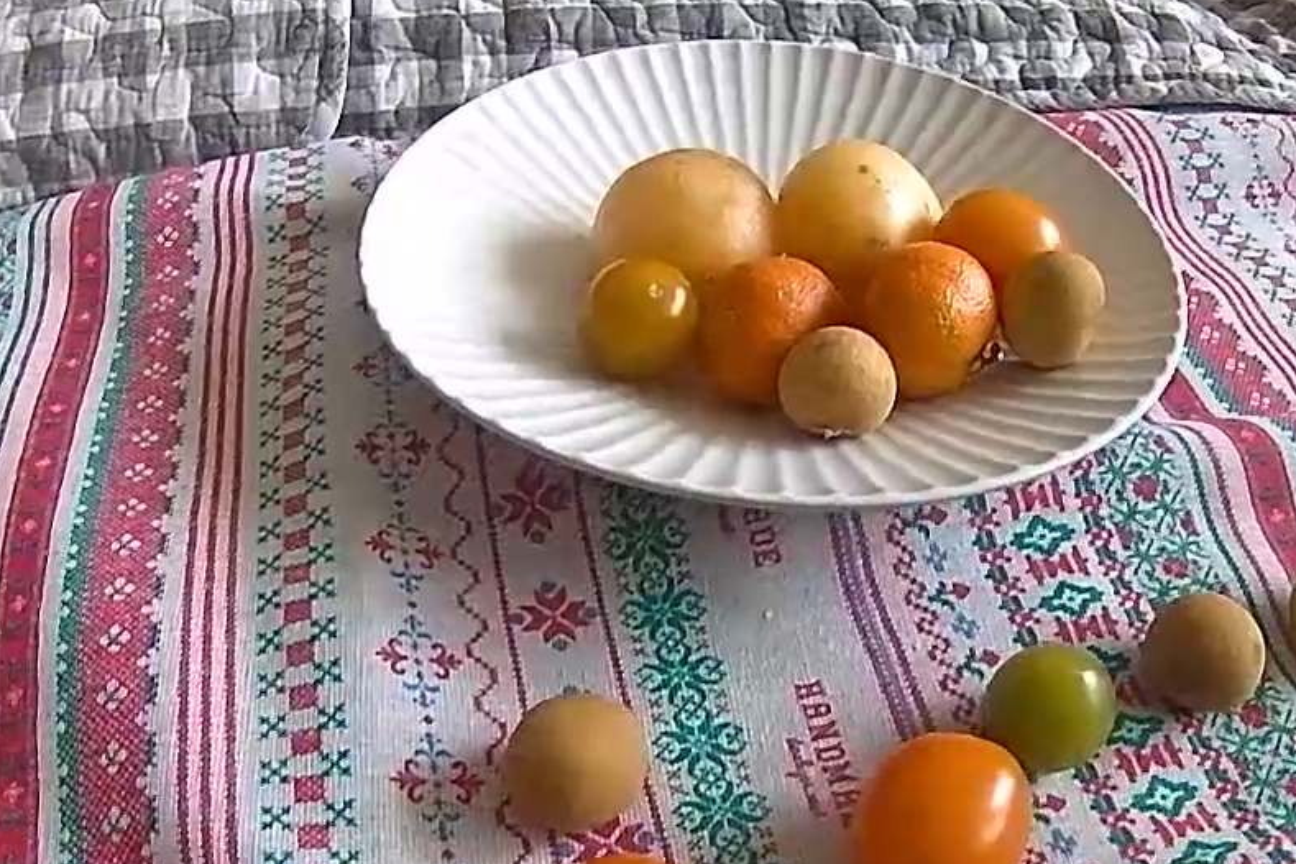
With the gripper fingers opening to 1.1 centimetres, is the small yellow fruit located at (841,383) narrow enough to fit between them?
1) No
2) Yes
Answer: 1)
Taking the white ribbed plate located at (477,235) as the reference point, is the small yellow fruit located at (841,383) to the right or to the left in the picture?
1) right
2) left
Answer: 1)
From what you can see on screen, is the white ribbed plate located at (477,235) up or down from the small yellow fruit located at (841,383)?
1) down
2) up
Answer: 2)
